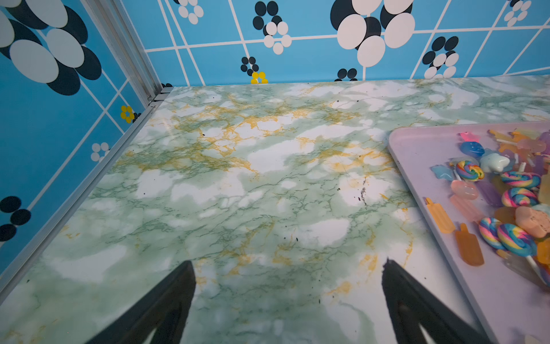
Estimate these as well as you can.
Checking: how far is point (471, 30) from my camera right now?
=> About 376 millimeters
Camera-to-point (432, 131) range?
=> About 273 millimeters
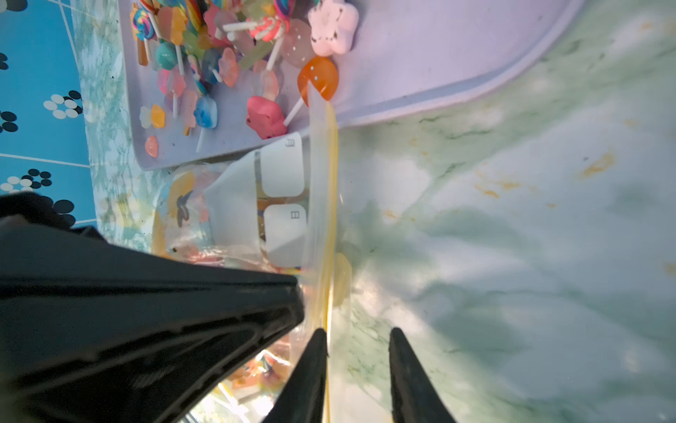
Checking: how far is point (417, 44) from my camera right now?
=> About 96 millimeters
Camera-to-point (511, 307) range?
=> About 87 millimeters
